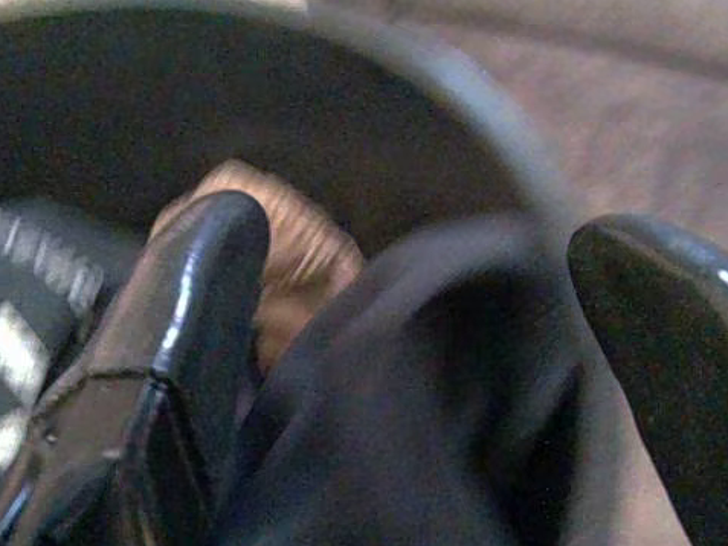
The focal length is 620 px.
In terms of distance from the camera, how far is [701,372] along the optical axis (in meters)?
0.072

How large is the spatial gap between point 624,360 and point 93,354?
69mm

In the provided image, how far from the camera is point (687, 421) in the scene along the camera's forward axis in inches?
2.90

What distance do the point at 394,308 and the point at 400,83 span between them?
0.105 meters

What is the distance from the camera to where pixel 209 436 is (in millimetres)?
67

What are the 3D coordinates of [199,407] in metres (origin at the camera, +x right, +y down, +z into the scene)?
(-0.018, 0.014, 0.065)

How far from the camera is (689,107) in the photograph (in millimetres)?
634

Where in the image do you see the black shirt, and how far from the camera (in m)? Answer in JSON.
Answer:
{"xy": [414, 461], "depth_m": 0.098}

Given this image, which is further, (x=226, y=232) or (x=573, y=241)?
(x=573, y=241)

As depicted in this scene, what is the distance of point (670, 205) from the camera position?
0.545 metres

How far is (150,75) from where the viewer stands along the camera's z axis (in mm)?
238

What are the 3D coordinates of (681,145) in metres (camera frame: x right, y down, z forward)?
(0.302, -0.121, 0.600)

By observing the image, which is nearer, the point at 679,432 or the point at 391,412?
the point at 679,432

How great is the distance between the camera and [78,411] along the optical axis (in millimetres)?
59

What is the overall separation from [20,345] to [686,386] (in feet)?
0.558

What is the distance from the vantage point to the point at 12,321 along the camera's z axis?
17.8 centimetres

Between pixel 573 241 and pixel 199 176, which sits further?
pixel 199 176

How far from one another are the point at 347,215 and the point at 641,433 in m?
0.174
